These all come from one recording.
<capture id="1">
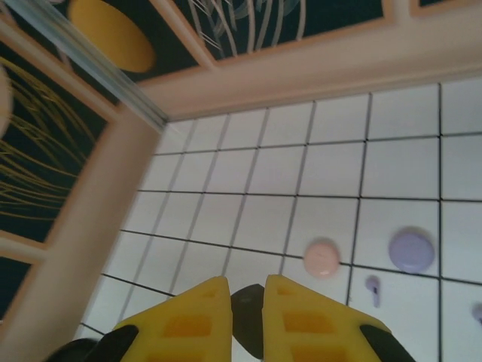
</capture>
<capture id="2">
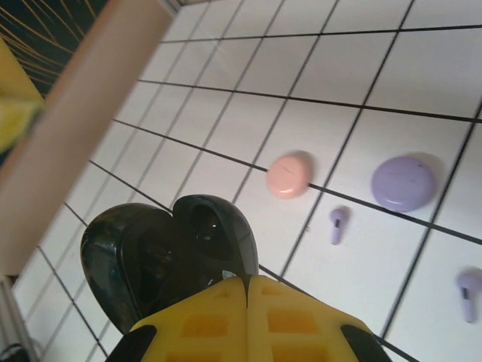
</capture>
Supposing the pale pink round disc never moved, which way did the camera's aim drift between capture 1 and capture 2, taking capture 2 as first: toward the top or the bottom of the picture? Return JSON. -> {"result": "the top"}
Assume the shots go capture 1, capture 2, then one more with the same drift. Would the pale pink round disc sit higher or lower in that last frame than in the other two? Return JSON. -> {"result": "higher"}
